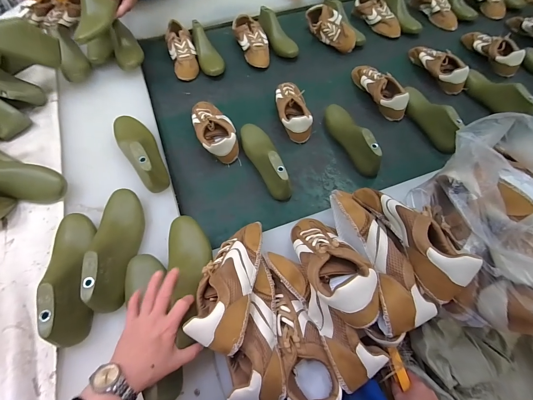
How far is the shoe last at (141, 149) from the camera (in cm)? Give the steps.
Opposite edges: (119, 116), (167, 188)
Real span: about 19.6 cm
Span in the image = sqrt((167 - 119)^2 + (188 - 116)^2) = 87 px
Focal length: about 270 px
Depth = focal length * real span / span in the image = 270 * 19.6 / 87 = 60.8 cm
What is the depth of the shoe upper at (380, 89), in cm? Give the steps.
Opposite edges: (357, 66), (402, 118)
Real span: about 20.5 cm
Span in the image = sqrt((402 - 357)^2 + (118 - 66)^2) = 69 px
Depth = focal length * real span / span in the image = 270 * 20.5 / 69 = 80.2 cm
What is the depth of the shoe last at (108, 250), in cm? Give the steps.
Opposite edges: (130, 189), (94, 311)
Real span: about 23.5 cm
Span in the image = sqrt((130 - 94)^2 + (311 - 189)^2) = 127 px
Depth = focal length * real span / span in the image = 270 * 23.5 / 127 = 50.0 cm
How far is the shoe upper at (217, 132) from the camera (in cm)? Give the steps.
Opposite edges: (191, 109), (238, 156)
Real span: about 17.7 cm
Span in the image = sqrt((238 - 191)^2 + (156 - 109)^2) = 66 px
Depth = focal length * real span / span in the image = 270 * 17.7 / 66 = 72.4 cm
